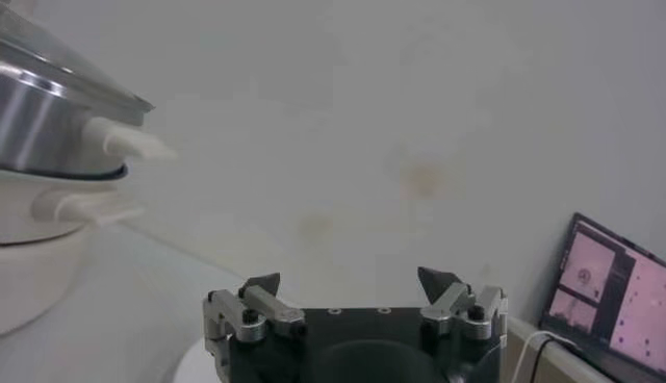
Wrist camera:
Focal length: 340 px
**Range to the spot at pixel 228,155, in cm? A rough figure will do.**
62 cm.

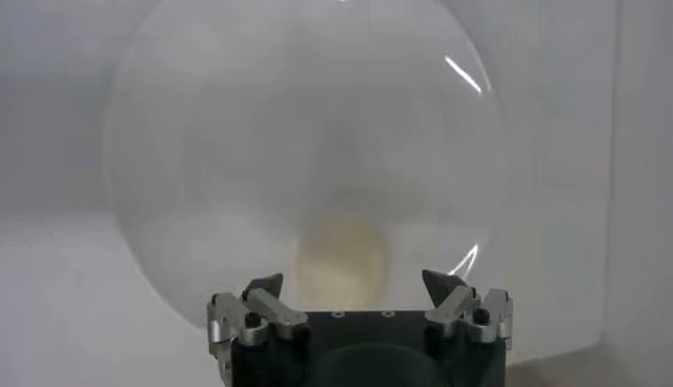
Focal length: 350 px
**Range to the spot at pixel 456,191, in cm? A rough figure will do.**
32 cm.

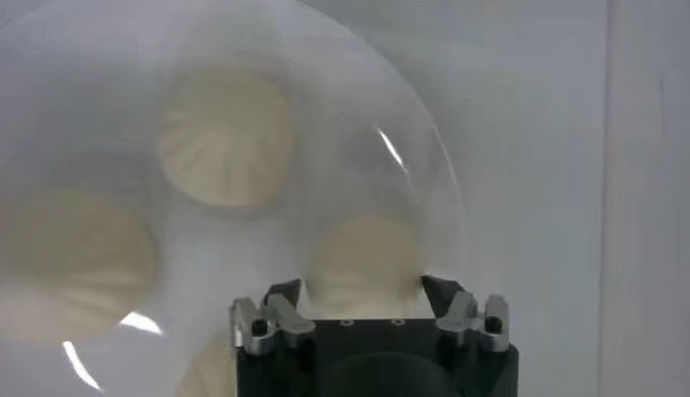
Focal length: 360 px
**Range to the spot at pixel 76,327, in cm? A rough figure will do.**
20 cm.

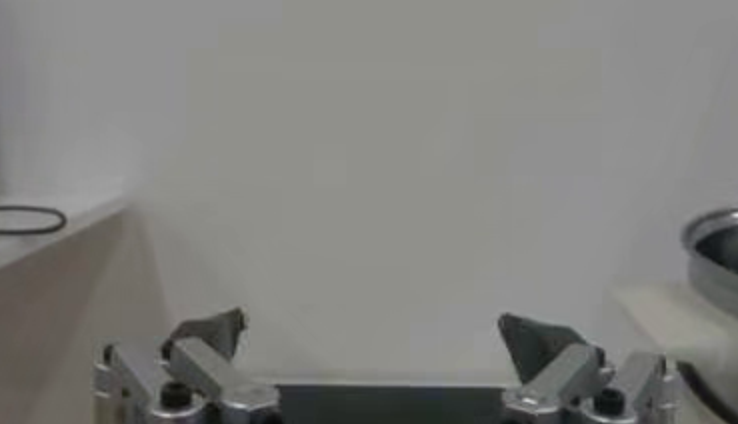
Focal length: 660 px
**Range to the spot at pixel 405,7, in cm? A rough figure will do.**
63 cm.

